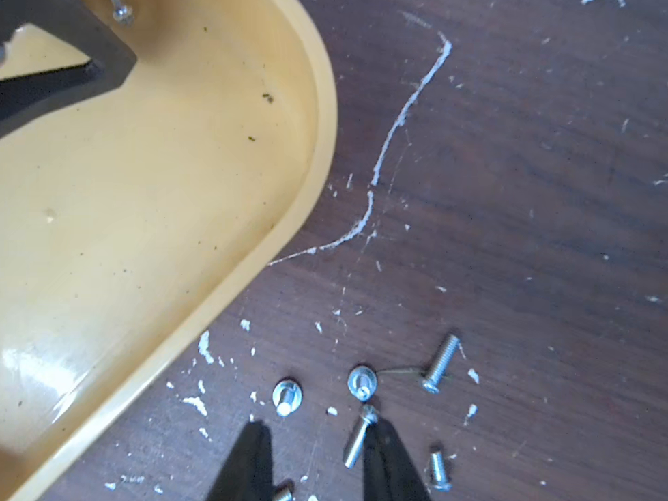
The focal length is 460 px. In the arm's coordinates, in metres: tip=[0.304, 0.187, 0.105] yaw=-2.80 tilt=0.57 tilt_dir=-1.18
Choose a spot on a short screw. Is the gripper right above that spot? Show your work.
Short screw: pixel (366, 410)
Where the gripper would land: (319, 350)
Gap right in the picture ≈ 0.021 m
Gap up in the picture ≈ -0.022 m
Picture right, in the arm's axes = (cos(yaw), sin(yaw)) = (cos(-2.80), sin(-2.80)) = (-0.942, -0.335)
Picture up, in the arm's axes = (-sin(yaw), cos(yaw)) = (0.335, -0.942)
Move = gap right × picture right + gap up × picture up = 0.021 × (-0.942, -0.335) + (-0.022) × (0.335, -0.942) = (-0.027, 0.014) m
New position = tip + move = (0.304, 0.187) + (-0.027, 0.014) = (0.277, 0.201) m
Distance to move = √((-0.027)² + 0.014²) = 0.030 m
Lined up (within 0.02 m)? 0.030 ≥ 0.02, so no
